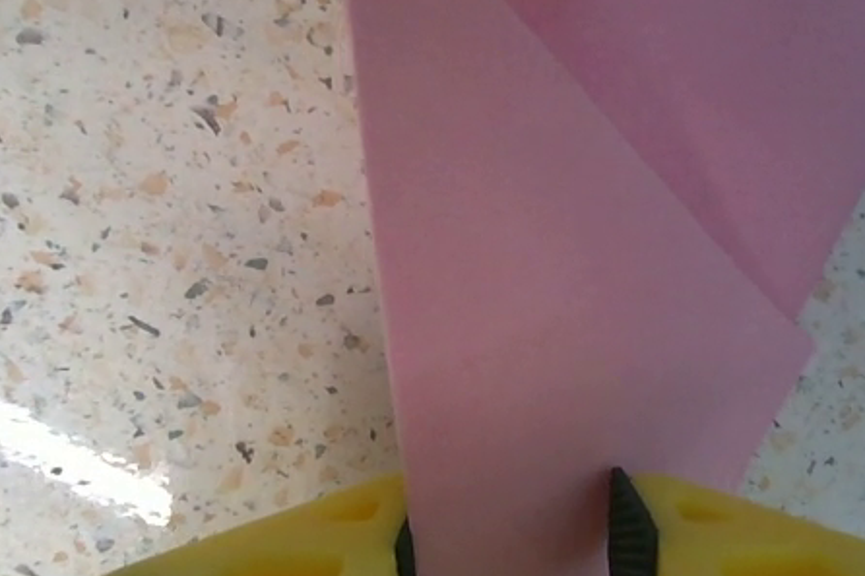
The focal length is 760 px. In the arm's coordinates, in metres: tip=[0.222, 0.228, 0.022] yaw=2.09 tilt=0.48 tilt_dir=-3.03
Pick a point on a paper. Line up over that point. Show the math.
Paper: pixel (635, 103)
Where the gripper would land: (515, 490)
Error right in the image: about 0.018 m
Error up in the image: about 0.052 m
Image right, in the arm's axes = (cos(yaw), sin(yaw)) = (cos(2.09), sin(2.09)) = (-0.496, 0.868)
Image up, in the arm's axes = (-sin(yaw), cos(yaw)) = (-0.868, -0.496)
Move = error right * image right + error up * image up = 0.018 * (-0.496, 0.868) + 0.052 * (-0.868, -0.496) = (-0.054, -0.010) m
New position = tip + move = (0.222, 0.228) + (-0.054, -0.010) = (0.168, 0.218) m
Distance to move = sqrt((-0.054)^2 + (-0.010)^2) = 0.055 m
Lined up before the move (within 0.02 m)? 0.055 >= 0.02, so no
